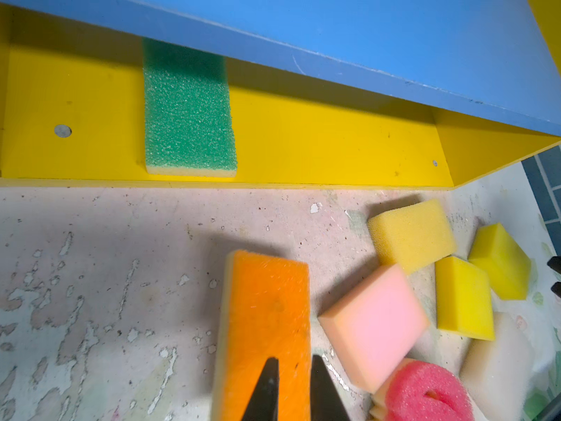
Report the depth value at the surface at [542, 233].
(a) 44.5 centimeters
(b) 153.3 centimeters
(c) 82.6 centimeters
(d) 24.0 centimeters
a
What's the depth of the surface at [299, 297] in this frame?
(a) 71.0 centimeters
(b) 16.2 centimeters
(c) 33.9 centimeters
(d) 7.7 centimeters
b
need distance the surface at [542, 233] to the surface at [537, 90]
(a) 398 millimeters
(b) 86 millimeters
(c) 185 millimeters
a
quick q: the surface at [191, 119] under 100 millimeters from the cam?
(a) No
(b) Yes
a
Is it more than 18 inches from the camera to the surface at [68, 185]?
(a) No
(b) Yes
a
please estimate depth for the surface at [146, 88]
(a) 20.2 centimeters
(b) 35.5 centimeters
a
